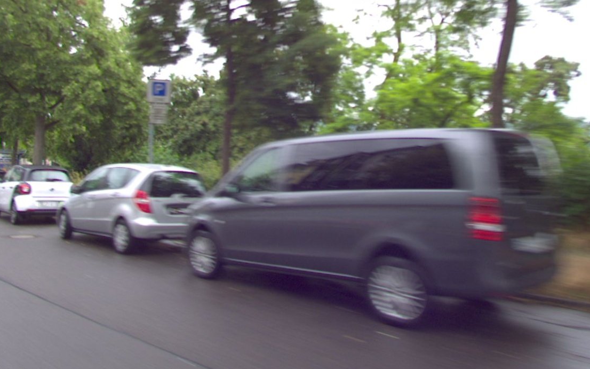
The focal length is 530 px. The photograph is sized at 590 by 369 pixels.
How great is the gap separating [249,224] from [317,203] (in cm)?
116

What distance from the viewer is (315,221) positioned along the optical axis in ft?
19.1

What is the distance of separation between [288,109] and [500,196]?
6678mm

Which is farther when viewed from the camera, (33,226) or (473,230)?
(33,226)

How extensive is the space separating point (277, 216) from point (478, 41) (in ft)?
78.2

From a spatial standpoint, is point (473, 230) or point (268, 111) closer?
point (473, 230)

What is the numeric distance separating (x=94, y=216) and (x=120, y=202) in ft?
3.70

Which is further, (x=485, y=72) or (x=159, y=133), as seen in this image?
(x=159, y=133)

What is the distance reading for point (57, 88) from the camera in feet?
70.4

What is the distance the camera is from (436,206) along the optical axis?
4830 millimetres

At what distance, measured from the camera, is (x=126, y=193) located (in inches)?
369

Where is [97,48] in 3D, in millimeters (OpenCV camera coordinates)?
(-8268, -5540, 22102)

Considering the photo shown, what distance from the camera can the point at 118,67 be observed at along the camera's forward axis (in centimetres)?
2214

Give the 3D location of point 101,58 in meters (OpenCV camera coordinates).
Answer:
(-8.22, -5.20, 22.40)

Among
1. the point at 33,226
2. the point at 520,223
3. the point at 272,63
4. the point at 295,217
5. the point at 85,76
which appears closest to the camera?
the point at 520,223

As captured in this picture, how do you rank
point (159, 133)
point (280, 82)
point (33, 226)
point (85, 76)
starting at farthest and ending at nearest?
1. point (159, 133)
2. point (85, 76)
3. point (33, 226)
4. point (280, 82)

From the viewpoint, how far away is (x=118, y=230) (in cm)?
944

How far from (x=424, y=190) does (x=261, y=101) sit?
21.0 feet

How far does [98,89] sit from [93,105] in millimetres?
1130

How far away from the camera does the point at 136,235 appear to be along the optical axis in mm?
9075

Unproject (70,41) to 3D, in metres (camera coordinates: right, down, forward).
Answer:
(-10.02, -6.19, 23.50)

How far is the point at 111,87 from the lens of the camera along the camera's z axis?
72.4 feet

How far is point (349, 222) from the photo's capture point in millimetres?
5502
